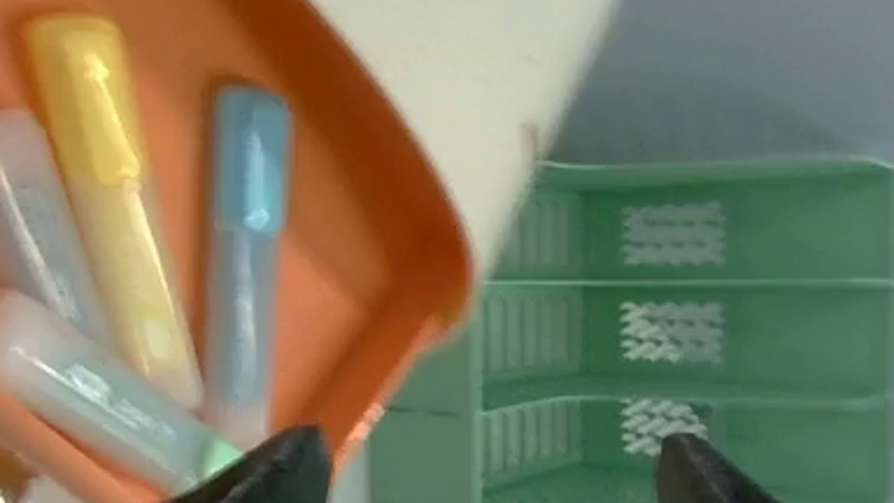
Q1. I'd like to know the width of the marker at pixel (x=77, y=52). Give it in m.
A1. The marker at pixel (x=77, y=52): about 0.021 m.

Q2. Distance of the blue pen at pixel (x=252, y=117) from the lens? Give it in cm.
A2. The depth is 28.8 cm.

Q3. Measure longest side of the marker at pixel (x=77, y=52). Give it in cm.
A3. It comes to about 10.5 cm.

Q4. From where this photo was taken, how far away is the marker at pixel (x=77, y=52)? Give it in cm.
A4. About 24.0 cm from the camera.

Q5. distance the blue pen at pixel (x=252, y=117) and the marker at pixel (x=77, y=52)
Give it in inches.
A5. About 2.3 in.

